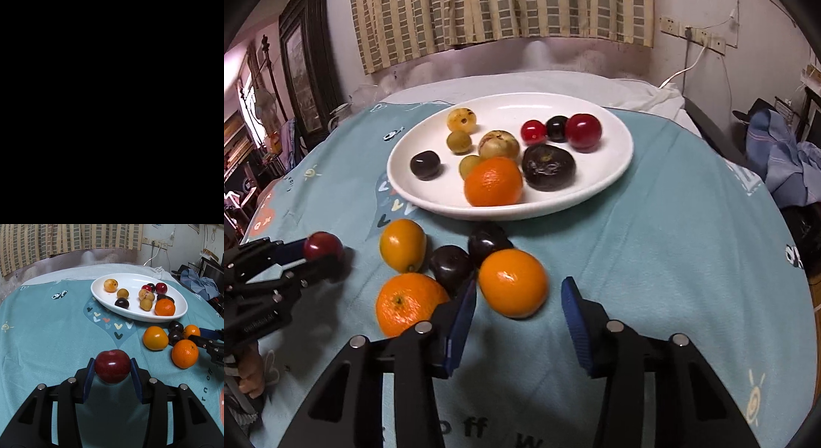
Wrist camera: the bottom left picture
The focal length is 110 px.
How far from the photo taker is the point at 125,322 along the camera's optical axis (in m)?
0.20

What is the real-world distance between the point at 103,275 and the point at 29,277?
3.121 feet

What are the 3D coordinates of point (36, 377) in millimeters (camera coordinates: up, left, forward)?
(-60, 109, 117)

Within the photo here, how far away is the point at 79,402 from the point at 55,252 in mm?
978

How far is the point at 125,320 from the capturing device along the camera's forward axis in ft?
0.65

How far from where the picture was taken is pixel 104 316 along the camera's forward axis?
0.666 feet

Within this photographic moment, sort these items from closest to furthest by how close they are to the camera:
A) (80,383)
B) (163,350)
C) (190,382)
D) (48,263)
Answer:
1. (80,383)
2. (190,382)
3. (163,350)
4. (48,263)

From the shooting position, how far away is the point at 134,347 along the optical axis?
16.4 centimetres

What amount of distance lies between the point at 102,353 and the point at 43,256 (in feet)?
3.18

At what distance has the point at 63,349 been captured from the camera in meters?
0.15

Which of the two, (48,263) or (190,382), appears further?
(48,263)

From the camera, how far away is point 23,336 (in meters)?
0.16

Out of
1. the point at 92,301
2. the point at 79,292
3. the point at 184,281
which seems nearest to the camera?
the point at 92,301

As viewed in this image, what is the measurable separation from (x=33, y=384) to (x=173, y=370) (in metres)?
0.21

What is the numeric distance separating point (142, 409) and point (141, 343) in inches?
4.06

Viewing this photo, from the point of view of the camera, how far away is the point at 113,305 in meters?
0.17

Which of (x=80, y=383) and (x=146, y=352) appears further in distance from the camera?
(x=146, y=352)

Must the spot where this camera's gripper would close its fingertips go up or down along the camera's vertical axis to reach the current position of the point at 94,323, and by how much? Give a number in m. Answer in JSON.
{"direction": "up", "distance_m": 0.054}

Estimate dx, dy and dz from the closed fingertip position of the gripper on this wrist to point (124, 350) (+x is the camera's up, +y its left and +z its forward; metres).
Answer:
(0.010, -0.019, 0.027)

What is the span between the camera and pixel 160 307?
18.8 cm

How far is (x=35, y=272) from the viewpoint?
0.71 m

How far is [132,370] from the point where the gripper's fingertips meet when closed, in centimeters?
3.5

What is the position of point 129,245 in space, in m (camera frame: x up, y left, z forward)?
(0.807, -0.152, 0.676)

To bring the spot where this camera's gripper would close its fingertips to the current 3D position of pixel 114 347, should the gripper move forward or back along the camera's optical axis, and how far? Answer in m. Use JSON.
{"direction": "forward", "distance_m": 0.030}

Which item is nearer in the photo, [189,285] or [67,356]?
[67,356]

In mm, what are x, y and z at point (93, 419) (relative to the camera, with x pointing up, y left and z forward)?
(-96, 22, 93)

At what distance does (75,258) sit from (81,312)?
92.4 centimetres
